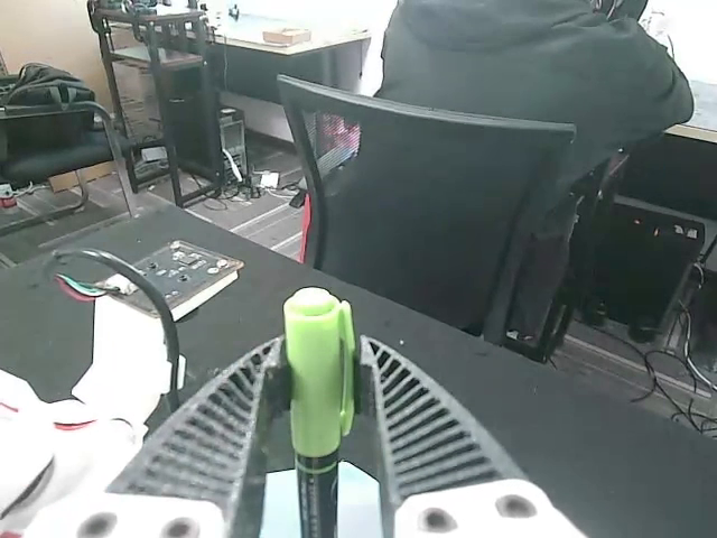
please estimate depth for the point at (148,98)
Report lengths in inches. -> Around 84.9 in.
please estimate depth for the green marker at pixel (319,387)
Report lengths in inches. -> Around 4.9 in.
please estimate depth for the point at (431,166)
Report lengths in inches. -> Around 27.1 in.
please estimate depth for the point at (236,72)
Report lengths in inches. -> Around 89.2 in.
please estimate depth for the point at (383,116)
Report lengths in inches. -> Around 26.6 in.
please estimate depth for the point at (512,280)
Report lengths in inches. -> Around 28.8 in.
